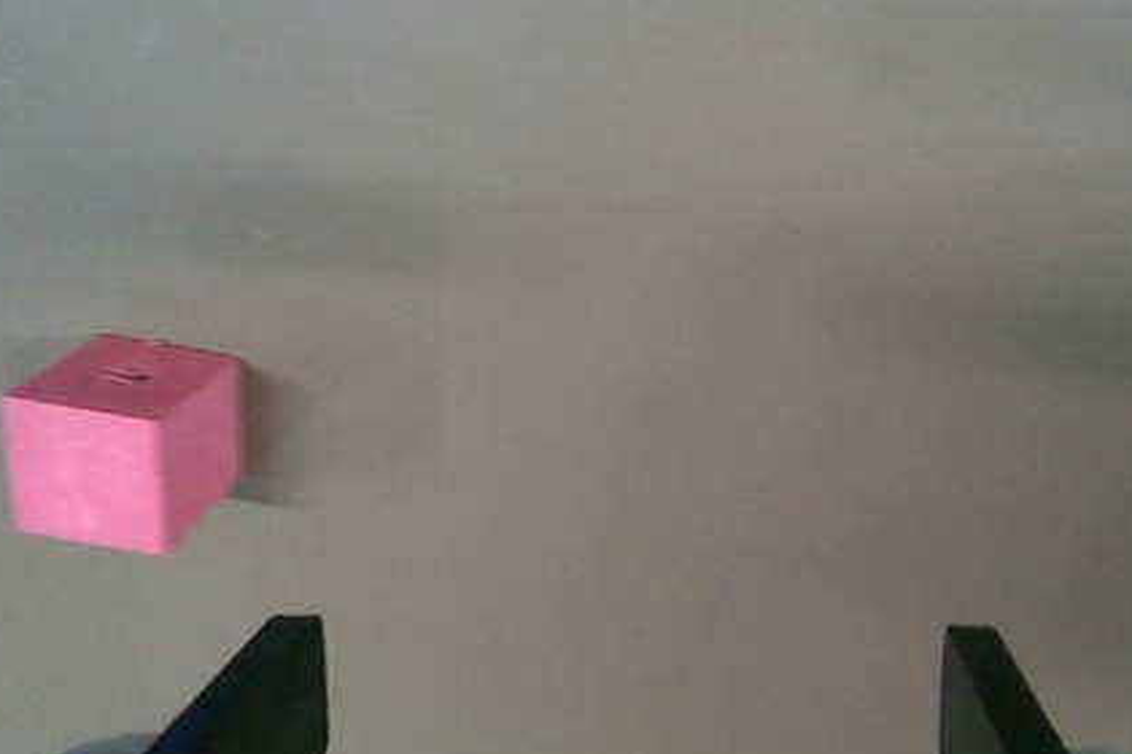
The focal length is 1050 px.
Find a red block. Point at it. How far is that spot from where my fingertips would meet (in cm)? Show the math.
Where the fingertips would meet: at (635, 683), depth ≈ 16.4 cm
Red block: at (128, 432), depth ≈ 38.1 cm
Forward = object depth - fingertip depth = 38.1 - 16.4 = 21.7 cm
Right of the fingertips ≈ -20.0 cm
Down from the fingertips ≈ -1.0 cm
Straight-line distance = √(forward² + right² + down²) = √(21.7² + (-20.0)² + (-1.0)²) = 29.5 cm
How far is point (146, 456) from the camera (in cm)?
38.3
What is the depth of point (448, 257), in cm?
40.9
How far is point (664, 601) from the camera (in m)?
0.455
